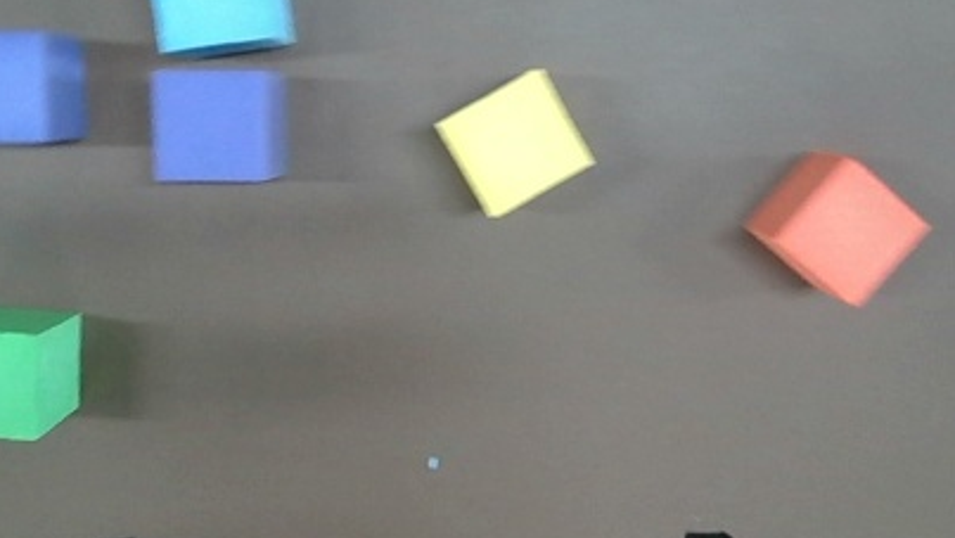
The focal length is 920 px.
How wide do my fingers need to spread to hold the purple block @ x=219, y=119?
7.1 centimetres

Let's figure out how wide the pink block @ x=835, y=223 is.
8.0 centimetres

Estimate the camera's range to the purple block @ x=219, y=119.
49.8 centimetres

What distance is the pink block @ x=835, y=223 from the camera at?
50.4 centimetres

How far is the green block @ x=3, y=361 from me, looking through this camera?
51.0 centimetres

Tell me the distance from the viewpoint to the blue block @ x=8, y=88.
49.4 centimetres

